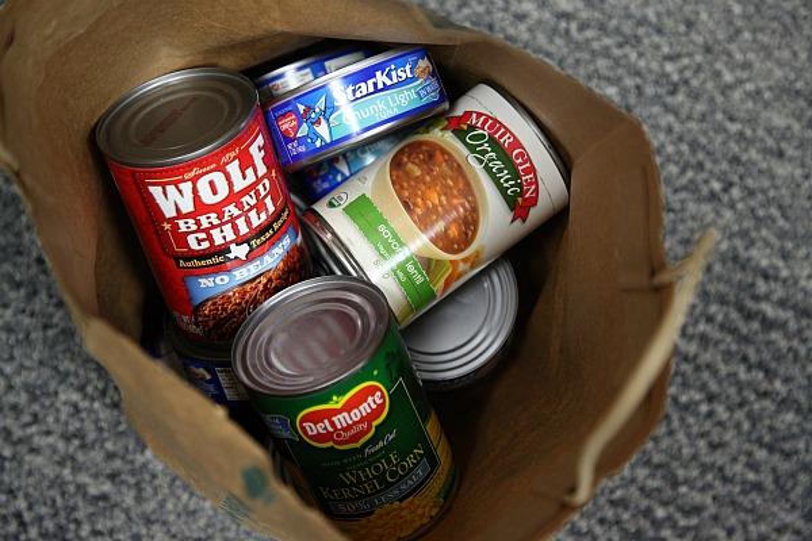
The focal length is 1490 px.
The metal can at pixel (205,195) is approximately 70 mm in width.
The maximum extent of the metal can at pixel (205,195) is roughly 115 mm.
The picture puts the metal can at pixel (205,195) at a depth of 652 mm.
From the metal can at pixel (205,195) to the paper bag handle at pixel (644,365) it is 214 mm.
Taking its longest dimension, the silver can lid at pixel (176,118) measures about 76 mm.
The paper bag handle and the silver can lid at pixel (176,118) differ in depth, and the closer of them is the paper bag handle.
